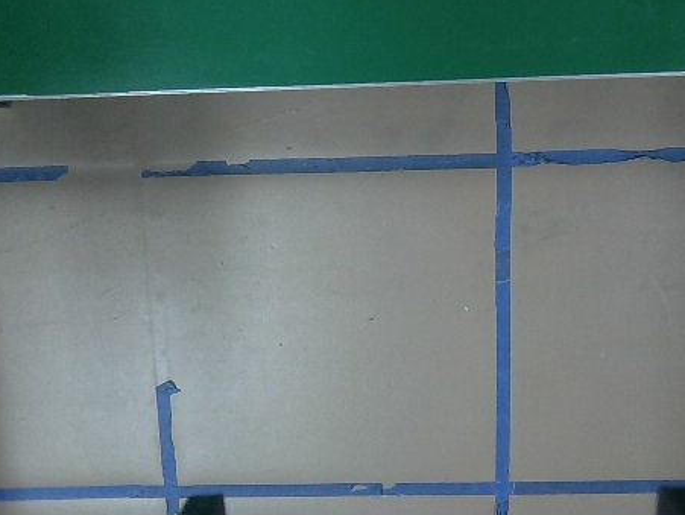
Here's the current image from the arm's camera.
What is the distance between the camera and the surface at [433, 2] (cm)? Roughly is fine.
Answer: It's about 39 centimetres away.
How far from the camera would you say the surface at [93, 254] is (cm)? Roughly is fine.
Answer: Close to 51 centimetres.
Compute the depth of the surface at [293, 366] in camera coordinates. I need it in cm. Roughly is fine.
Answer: I'd say 51 centimetres.
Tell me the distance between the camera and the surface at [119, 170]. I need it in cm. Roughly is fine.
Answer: Roughly 50 centimetres.
